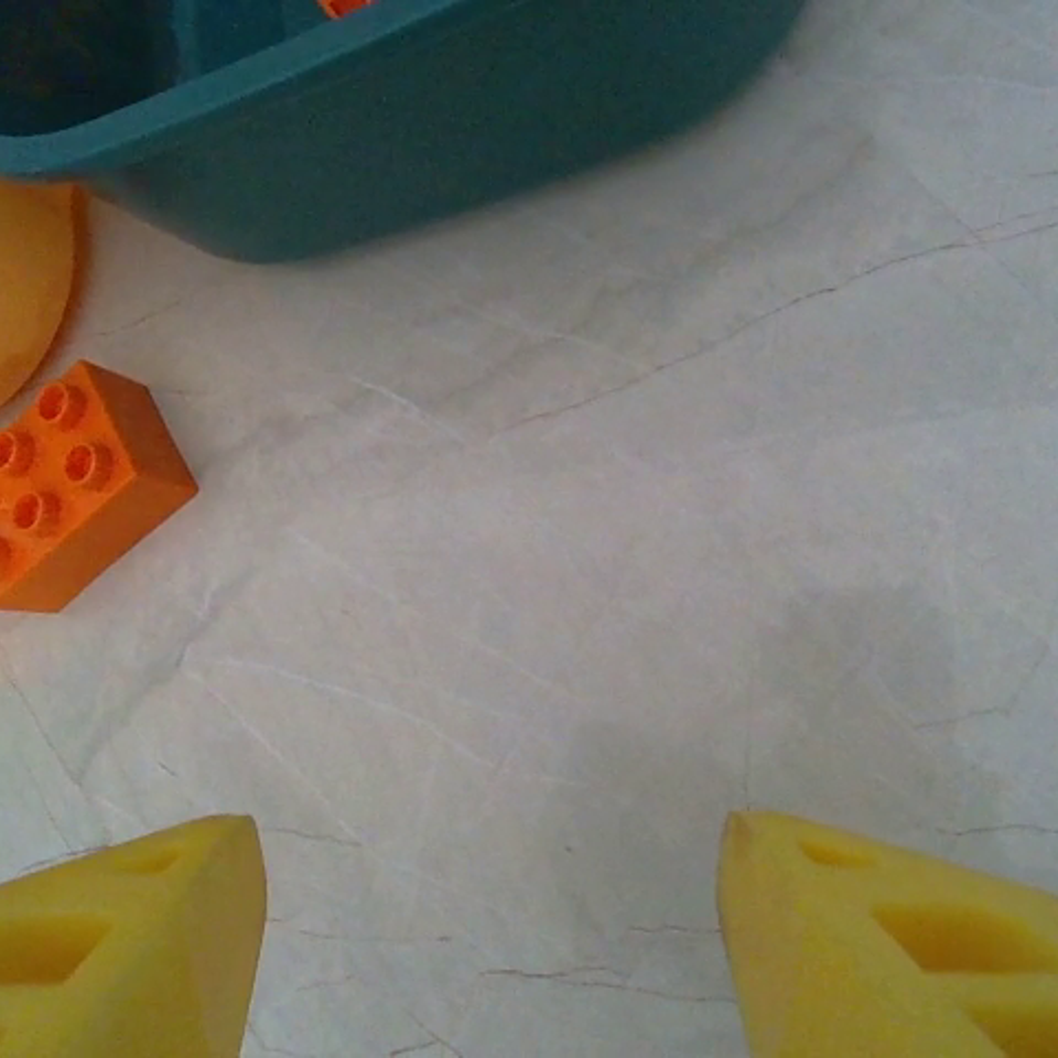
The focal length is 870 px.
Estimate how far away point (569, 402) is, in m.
0.159
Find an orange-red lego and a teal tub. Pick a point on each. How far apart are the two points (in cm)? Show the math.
Orange-red lego: at (84, 474), depth ≈ 17.6 cm
Teal tub: at (272, 131), depth ≈ 12.4 cm
Gap in the image plane ≈ 6.8 cm
Depth gap = 17.6 − 12.4 = 5.2 cm
Straight-line distance = √(gap in the image plane² + depth gap²) = √(6.8² + 5.2²) = 8.6 cm
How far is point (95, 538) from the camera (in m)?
0.181
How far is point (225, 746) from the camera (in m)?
0.177
